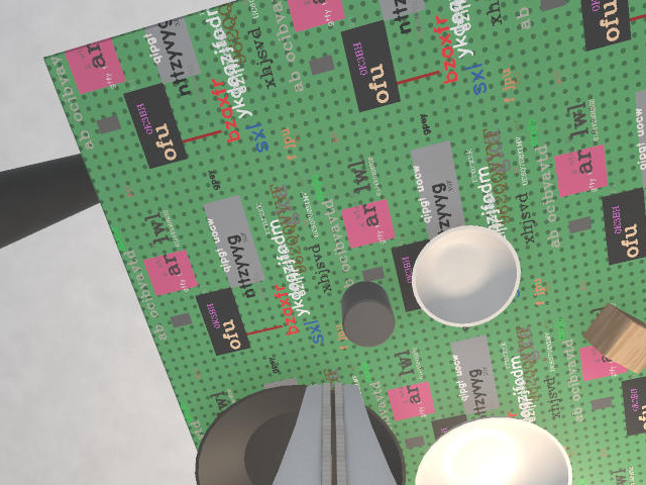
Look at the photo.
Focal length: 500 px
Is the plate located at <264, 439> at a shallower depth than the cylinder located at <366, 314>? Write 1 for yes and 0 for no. 0
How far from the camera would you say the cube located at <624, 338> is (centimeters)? roughly 38.9 cm
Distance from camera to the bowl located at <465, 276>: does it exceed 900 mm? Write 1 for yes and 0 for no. 0
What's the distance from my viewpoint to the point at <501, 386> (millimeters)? roughly 442 mm
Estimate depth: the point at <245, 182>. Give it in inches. roughly 15.5 in
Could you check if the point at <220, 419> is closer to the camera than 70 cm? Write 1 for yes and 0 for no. 1
